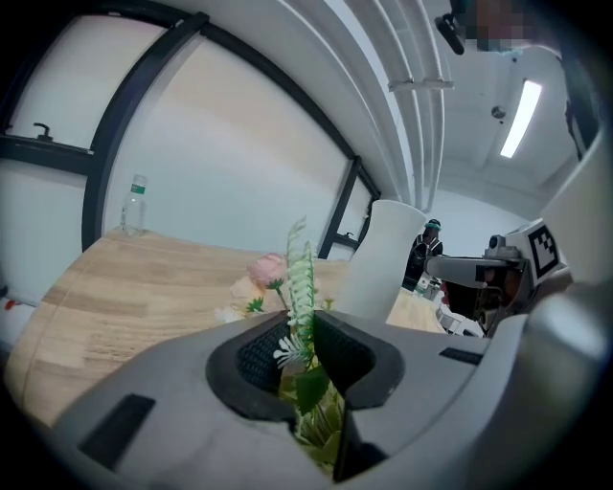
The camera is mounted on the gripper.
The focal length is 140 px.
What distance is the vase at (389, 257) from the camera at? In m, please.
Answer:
I'd estimate 0.157 meters.
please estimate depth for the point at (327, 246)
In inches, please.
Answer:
Somewhere near 58.3 inches.
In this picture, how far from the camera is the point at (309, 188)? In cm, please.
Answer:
116.3 centimeters, roughly.
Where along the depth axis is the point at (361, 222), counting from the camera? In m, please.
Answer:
The camera is 2.049 meters from the point at (361, 222).
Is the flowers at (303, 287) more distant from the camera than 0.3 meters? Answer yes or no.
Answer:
No.
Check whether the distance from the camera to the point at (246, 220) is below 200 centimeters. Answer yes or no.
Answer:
Yes.
